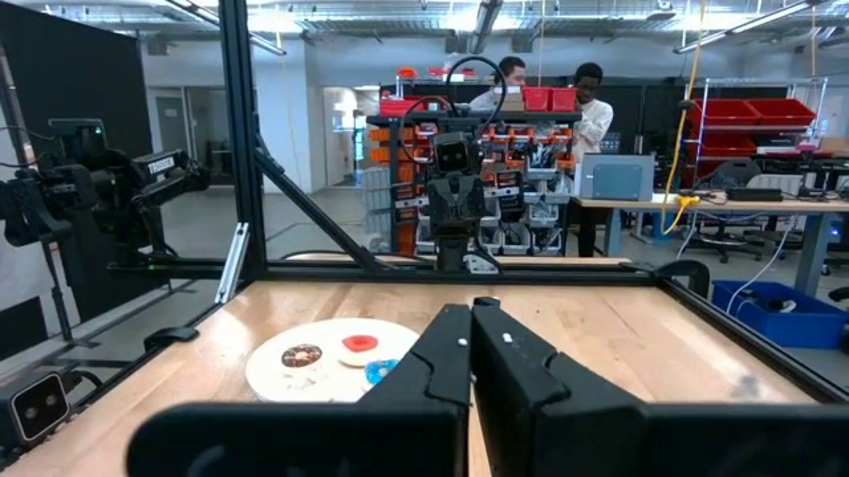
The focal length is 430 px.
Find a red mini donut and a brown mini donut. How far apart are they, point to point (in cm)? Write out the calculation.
Red mini donut: pixel (361, 343), depth: about 49.7 cm
Brown mini donut: pixel (301, 355), depth: about 47.9 cm
Offset across the image: about 6.5 cm
Depth offset = 49.7 - 47.9 = 1.8 cm
Total distance = sqrt(offset across the image^2 + depth offset^2) = sqrt(6.5^2 + 1.8^2) = 6.7 cm
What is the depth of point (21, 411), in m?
0.350
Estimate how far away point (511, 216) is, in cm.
226.1
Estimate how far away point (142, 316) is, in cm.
262.0
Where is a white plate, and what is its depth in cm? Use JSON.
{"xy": [325, 382], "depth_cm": 44.4}
